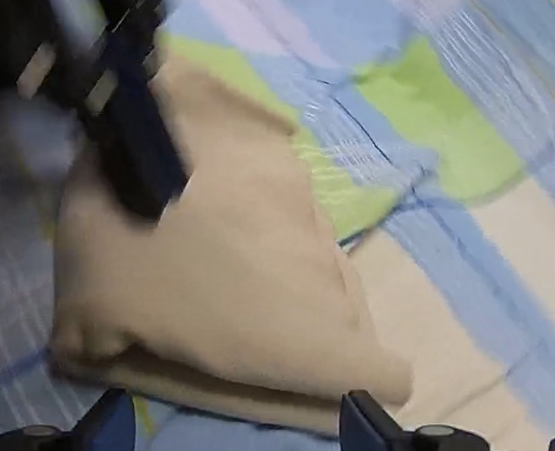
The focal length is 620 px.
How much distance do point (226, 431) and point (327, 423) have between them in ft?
0.116

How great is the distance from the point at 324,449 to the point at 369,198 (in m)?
0.198

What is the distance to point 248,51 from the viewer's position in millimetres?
433

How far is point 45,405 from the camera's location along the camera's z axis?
0.176 m

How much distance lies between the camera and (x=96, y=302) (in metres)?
0.181

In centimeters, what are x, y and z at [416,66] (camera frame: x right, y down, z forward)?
(13.8, -15.7, 59.8)

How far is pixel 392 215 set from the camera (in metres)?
0.383

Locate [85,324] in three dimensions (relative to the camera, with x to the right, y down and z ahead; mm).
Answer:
(-57, 29, 178)

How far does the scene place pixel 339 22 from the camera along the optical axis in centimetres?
60.0

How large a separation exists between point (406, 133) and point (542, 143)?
150mm

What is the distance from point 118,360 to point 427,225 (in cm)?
27.3

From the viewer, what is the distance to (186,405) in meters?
0.189

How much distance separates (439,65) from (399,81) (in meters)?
0.047

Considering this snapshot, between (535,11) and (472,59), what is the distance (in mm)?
86

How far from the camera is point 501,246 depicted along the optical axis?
1.630ft

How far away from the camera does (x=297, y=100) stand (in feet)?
1.377

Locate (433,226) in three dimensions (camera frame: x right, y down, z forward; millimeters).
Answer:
(105, 0, 416)

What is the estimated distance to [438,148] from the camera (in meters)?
0.549
